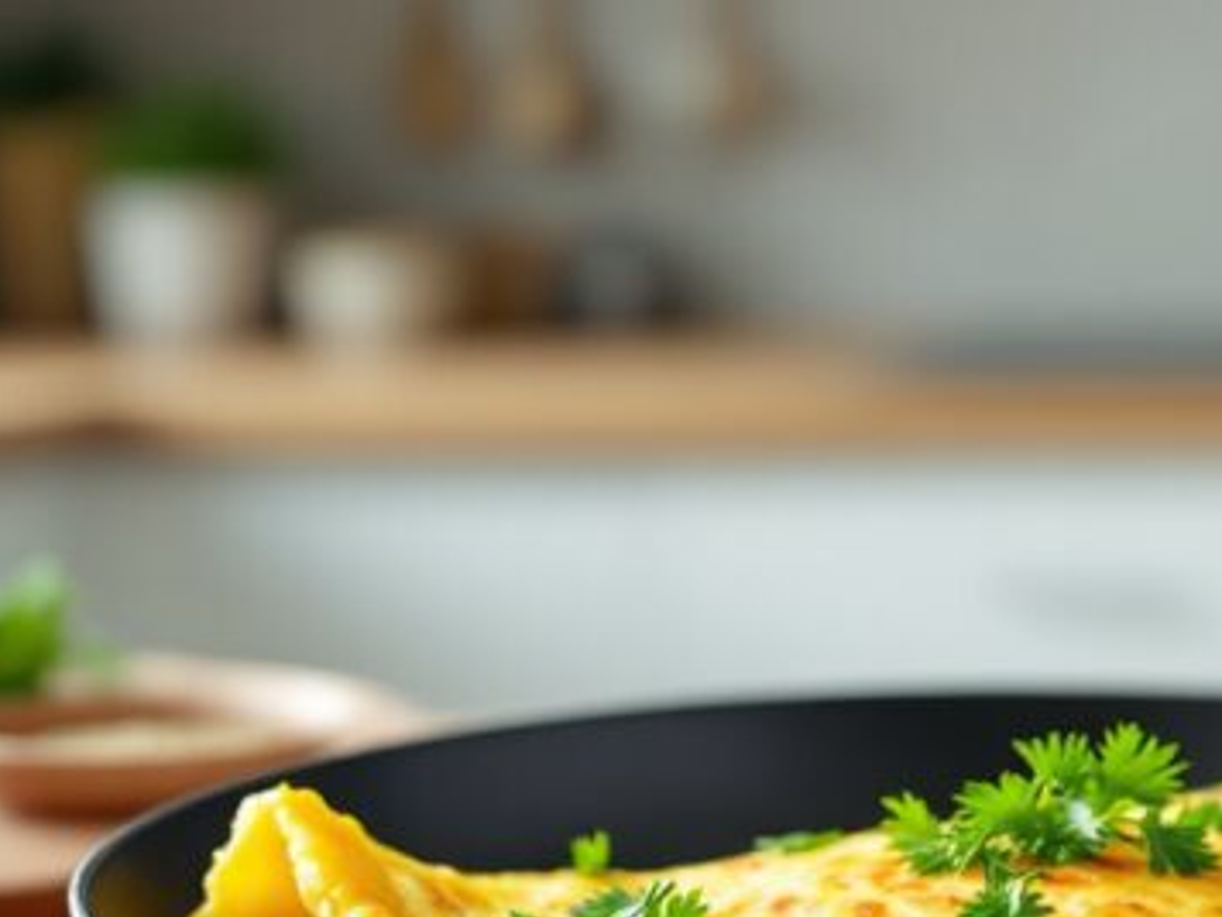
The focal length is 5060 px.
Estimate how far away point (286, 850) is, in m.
0.784
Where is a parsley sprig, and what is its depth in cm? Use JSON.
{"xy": [1062, 832], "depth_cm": 78.3}
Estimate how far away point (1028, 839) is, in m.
0.782
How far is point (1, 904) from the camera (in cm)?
91.5
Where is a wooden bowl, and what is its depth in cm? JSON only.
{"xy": [152, 733], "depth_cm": 105.3}
